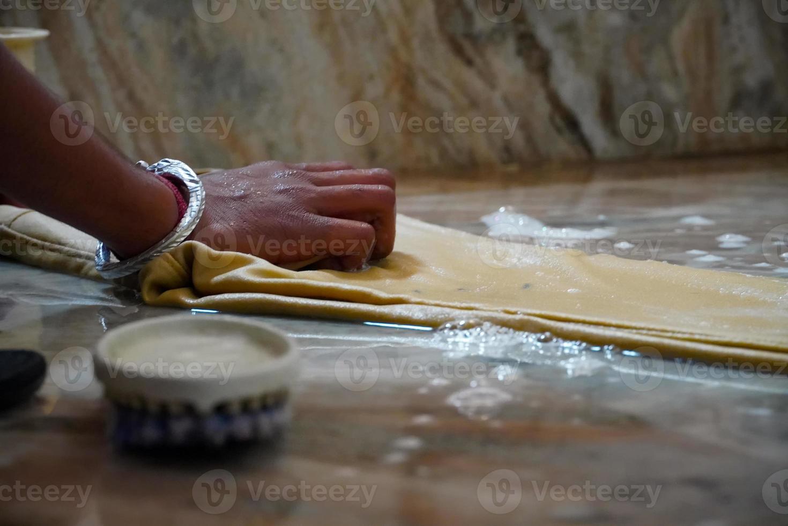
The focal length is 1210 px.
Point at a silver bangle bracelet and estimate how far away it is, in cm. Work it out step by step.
Position in the image: (172, 237)
Opposite edges: (114, 278), (196, 174)
Size in pixels = sqrt((196 - 114)^2 + (278 - 174)^2) = 132 px
Physical size ≈ 6.3 cm
Distance from the camera = focal length * physical size / size in pixels = 1210 * 6.3 / 132 = 57.8 cm
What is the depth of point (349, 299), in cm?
55.6
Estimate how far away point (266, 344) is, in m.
0.447
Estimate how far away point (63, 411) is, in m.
0.460
